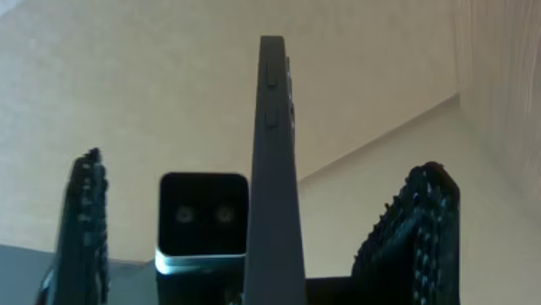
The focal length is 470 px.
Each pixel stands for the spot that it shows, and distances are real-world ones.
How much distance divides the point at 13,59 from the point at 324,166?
66.9 cm

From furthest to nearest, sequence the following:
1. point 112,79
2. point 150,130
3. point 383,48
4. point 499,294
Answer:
point 499,294 > point 383,48 > point 150,130 > point 112,79

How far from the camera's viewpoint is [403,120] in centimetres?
95.3

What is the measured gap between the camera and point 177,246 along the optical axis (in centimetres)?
19.8

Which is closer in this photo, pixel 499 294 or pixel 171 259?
pixel 171 259

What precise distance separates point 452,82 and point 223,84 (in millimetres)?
502

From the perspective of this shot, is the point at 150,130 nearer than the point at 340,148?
Yes

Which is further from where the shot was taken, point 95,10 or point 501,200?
point 501,200

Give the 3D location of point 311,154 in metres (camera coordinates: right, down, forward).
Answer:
(0.082, 0.004, 0.920)

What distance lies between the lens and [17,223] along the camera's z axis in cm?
69.1

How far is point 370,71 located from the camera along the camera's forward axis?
723mm

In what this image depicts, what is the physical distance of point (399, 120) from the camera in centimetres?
94.2

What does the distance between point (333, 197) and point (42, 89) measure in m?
0.649

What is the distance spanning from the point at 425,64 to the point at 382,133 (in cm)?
22.6

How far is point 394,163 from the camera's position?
974 mm

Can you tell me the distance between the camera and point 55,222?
737mm

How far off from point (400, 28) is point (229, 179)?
505 millimetres

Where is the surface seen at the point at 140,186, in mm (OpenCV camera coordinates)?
(-206, 54, 752)

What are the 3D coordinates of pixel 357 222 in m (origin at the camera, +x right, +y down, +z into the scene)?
(0.182, 0.145, 0.962)

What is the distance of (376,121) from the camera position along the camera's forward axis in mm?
902

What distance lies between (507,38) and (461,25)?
0.457 feet

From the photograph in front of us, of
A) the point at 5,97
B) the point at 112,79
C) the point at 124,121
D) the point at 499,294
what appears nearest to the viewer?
the point at 5,97

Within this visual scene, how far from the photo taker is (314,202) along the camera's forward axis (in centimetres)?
100.5
